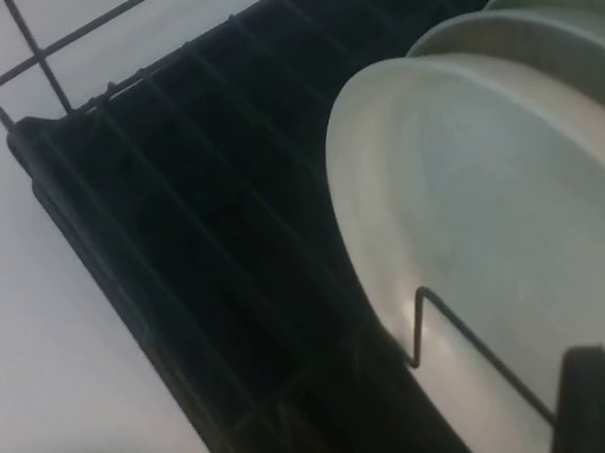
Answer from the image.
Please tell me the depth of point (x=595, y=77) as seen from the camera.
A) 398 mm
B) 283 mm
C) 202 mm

C

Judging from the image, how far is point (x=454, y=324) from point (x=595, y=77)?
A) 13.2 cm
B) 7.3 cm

A

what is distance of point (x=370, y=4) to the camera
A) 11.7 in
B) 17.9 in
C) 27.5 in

B

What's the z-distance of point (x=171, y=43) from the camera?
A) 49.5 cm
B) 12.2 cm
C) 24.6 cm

A

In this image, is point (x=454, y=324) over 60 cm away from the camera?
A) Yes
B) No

B

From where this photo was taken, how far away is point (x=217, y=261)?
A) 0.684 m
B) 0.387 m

B

